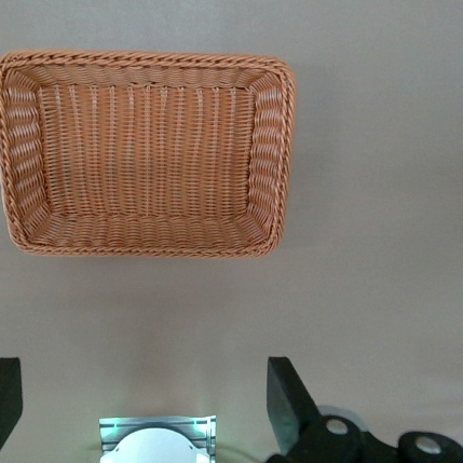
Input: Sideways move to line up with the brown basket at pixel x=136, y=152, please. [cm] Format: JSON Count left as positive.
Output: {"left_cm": 3.6}
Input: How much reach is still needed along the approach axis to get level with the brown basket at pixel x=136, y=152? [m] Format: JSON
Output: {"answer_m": 0.392}
